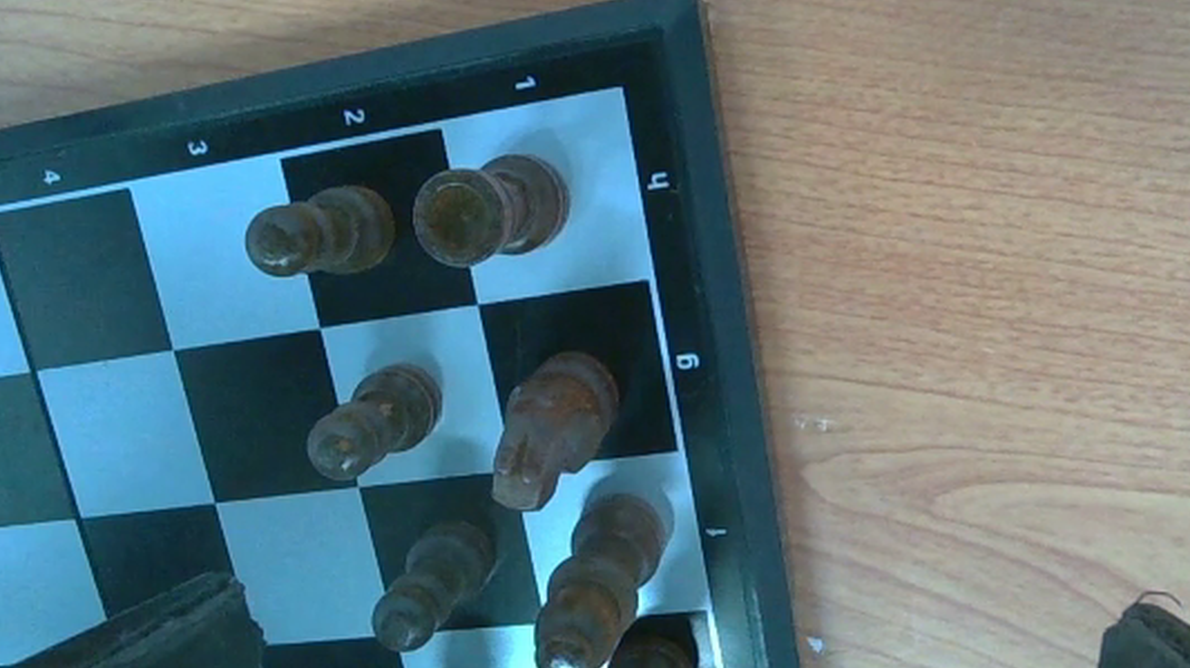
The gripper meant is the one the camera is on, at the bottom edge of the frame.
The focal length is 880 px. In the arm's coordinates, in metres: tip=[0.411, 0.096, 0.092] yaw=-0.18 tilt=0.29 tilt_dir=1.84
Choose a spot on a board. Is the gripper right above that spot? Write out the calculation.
Board: at (146, 378)
Going straight down, the gripper lands at: (732, 455)
Offset right in the image ~ -0.114 m
Offset up in the image ~ 0.010 m
Image right, in the arm's axes = (cos(yaw), sin(yaw)) = (cos(-0.18), sin(-0.18)) = (0.984, -0.179)
Image up, in the arm's axes = (-sin(yaw), cos(yaw)) = (0.179, 0.984)
Move = offset right * image right + offset up * image up = -0.114 * (0.984, -0.179) + 0.010 * (0.179, 0.984) = (-0.110, 0.030) m
Goal = tip + move = (0.411, 0.096) + (-0.110, 0.030) = (0.301, 0.126) m
Distance to move = sqrt((-0.110)**2 + 0.030**2) = 0.114 m
Lined up (within 0.02 m)? 0.114 >= 0.02, so no
